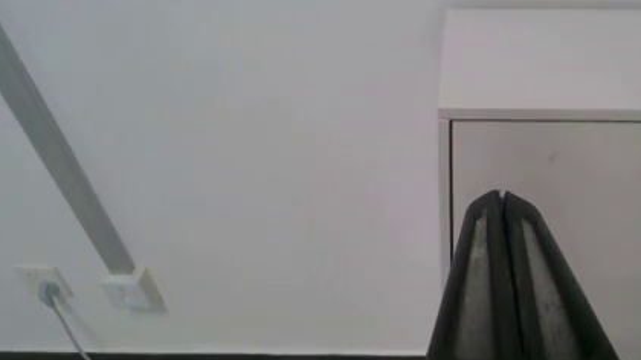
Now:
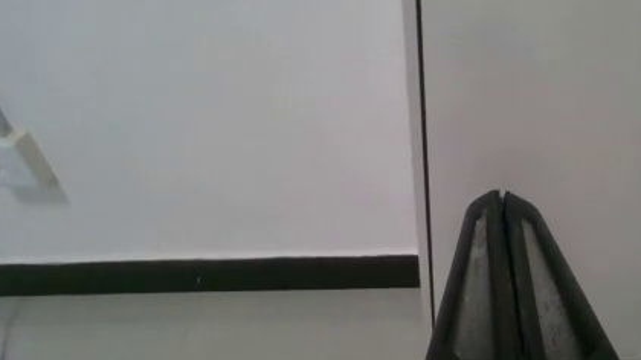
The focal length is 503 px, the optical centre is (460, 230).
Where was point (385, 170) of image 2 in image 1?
[418, 300]
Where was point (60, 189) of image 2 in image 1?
[163, 305]
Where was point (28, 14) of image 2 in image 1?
[161, 201]
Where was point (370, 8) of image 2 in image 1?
[413, 204]
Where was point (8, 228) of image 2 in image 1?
[120, 328]
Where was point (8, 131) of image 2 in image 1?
[132, 270]
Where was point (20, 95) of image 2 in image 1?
[145, 247]
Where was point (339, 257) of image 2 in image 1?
[377, 355]
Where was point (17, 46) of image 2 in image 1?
[149, 219]
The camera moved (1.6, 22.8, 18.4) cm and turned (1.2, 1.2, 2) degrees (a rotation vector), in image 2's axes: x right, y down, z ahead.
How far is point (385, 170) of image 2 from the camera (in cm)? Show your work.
Same point in image 1: (418, 300)
Lens distortion: small
Corrected for the turn = (418, 300) rotated by (-1.2, -1.2, -2) degrees = (410, 313)
Parallax in y = 313 − 170 = 143 px
Pixels from centre = 313 − 230 = 83 px
Depth = (focal length × move down − pixels from centre × move ahead) ÷ parallax = (503 × 22.8 − 83 × 18.4) ÷ 143 = (11468.4 − 1527.2) ÷ 143 = 9941.2 ÷ 143 = 69.5 cm
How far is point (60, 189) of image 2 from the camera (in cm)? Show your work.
Same point in image 1: (163, 305)
Lens distortion: small
Corrected for the turn = (163, 305) rotated by (-1.2, -1.2, -2) degrees = (151, 328)
Parallax in y = 328 − 189 = 139 px
Pixels from centre = 328 − 230 = 98 px
Depth = (focal length × move down − pixels from centre × move ahead) ÷ parallax = (503 × 22.8 − 98 × 18.4) ÷ 139 = (11468.4 − 1803.2) ÷ 139 = 9665.2 ÷ 139 = 69.5 cm
